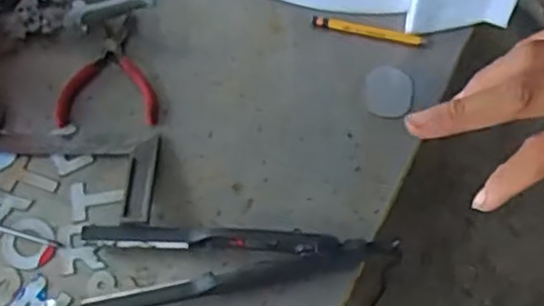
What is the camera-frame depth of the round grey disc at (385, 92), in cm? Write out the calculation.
Opposite edges: (388, 65), (388, 119)
True size parallel to the image plane ≈ 5.7 cm
Size in pixels = 119 - 65 = 54 px
Focal length ≈ 710 px
Distance from the camera = focal length * true size / size in pixels = 710 * 5.7 / 54 = 74.9 cm
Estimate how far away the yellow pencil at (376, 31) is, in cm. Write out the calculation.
Opposite edges: (312, 19), (425, 43)
True size parallel to the image plane ≈ 12.8 cm
Size in pixels = sqrt((425 - 312)^2 + (43 - 19)^2) = 116 px
Distance from the camera = focal length * true size / size in pixels = 710 * 12.8 / 116 = 78.3 cm
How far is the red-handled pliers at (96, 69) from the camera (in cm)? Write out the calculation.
Opposite edges: (134, 16), (58, 129)
True size parallel to the image plane ≈ 14.5 cm
Size in pixels = sqrt((134 - 58)^2 + (129 - 16)^2) = 136 px
Distance from the camera = focal length * true size / size in pixels = 710 * 14.5 / 136 = 75.7 cm
